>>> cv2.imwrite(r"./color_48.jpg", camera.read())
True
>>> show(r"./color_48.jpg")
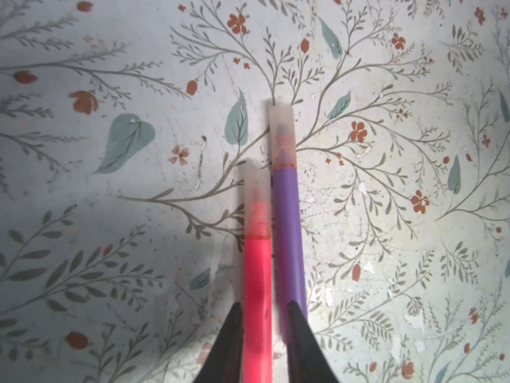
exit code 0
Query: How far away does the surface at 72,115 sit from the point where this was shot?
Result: 4.3 inches
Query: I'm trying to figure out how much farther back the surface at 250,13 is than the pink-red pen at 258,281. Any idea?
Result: 1.0 inches
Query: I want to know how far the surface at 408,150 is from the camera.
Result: 6.6 inches
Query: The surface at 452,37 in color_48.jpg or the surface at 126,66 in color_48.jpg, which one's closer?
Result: the surface at 126,66 in color_48.jpg
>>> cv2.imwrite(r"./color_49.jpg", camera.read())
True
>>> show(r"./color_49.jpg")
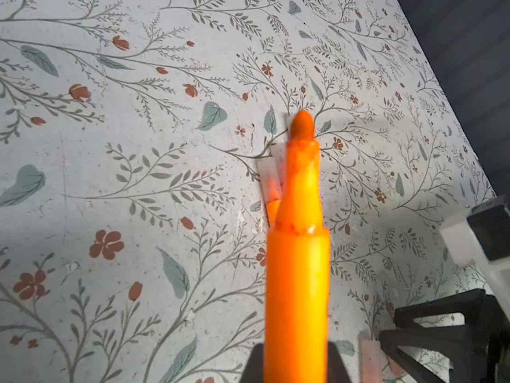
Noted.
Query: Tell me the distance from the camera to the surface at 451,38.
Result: 24.4 inches
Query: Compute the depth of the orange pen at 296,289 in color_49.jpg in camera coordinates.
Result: 2.6 inches
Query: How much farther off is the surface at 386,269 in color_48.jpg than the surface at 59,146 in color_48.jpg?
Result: 1.8 inches
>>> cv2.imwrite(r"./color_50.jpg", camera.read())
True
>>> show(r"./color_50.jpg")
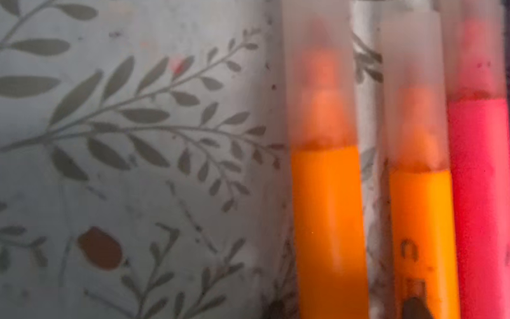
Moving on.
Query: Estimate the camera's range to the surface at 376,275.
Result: 4.3 inches
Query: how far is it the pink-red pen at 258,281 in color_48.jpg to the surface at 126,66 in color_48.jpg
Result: 5.0 inches
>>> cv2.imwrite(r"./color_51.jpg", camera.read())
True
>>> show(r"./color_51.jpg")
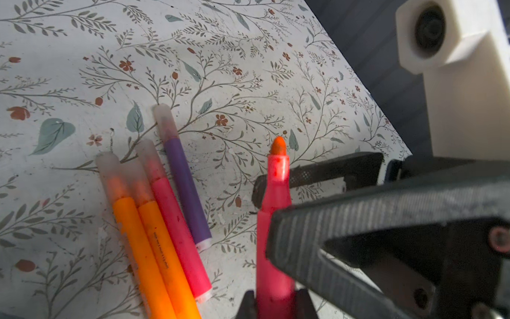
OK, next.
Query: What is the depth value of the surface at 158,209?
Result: 8.2 inches
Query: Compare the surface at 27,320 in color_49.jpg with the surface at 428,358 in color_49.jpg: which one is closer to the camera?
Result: the surface at 27,320 in color_49.jpg
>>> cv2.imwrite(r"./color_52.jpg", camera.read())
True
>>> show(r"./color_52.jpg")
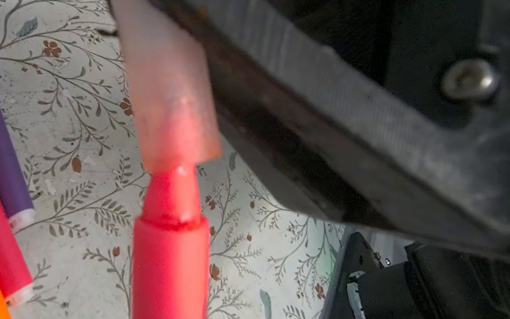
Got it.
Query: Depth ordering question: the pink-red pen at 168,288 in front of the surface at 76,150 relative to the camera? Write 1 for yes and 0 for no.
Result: 1
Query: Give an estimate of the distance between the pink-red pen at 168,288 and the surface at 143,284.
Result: 0.2 inches
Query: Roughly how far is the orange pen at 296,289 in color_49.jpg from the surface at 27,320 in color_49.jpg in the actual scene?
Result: 5.9 inches
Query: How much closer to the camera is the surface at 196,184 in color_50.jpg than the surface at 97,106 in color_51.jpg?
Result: 5.1 inches
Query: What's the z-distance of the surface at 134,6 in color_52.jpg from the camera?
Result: 2.3 inches
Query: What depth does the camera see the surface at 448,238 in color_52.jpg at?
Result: 3.1 inches
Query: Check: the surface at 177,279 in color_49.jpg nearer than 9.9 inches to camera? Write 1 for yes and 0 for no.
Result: 1
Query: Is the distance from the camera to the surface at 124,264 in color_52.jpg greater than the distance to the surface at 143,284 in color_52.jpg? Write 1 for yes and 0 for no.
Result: 1
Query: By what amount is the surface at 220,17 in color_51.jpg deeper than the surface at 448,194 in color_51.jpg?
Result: 12.5 inches
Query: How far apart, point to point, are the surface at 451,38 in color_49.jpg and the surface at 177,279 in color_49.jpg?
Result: 28.7 inches
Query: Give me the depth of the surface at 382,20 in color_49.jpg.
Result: 21.5 inches
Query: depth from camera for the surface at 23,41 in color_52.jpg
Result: 9.0 inches
